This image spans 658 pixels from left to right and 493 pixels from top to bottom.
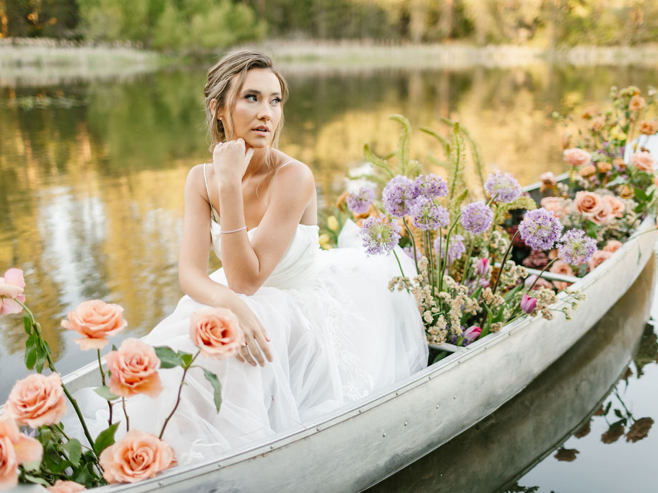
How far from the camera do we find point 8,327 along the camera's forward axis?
10.8 feet

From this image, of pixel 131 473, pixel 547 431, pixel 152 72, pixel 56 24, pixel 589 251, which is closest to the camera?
pixel 131 473

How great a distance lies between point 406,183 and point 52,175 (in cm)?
617

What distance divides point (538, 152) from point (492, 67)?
21665 mm

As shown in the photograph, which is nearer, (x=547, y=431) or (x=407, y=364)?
(x=407, y=364)

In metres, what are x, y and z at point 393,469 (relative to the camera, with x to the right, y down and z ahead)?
(0.23, 0.80, 2.07)

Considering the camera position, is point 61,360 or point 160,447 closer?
point 160,447

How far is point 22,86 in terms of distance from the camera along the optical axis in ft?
55.3

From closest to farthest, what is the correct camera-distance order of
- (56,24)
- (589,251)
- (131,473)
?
(131,473)
(589,251)
(56,24)

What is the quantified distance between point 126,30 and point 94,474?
1305 inches

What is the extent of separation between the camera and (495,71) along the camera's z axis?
81.5ft

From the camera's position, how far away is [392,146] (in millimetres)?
9005

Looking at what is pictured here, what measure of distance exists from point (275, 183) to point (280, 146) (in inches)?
261

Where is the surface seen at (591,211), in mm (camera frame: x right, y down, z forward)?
(1312, -173, 2908)

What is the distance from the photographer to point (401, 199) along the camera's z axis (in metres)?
2.07

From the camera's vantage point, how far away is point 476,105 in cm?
1333

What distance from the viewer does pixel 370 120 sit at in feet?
36.4

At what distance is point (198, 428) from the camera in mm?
1577

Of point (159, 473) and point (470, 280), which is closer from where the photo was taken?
point (159, 473)

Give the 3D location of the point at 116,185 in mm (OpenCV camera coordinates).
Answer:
(-2435, -696, 6533)

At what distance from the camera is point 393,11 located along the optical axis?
47.4 meters

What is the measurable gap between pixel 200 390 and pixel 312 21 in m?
50.2

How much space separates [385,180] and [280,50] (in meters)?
31.2
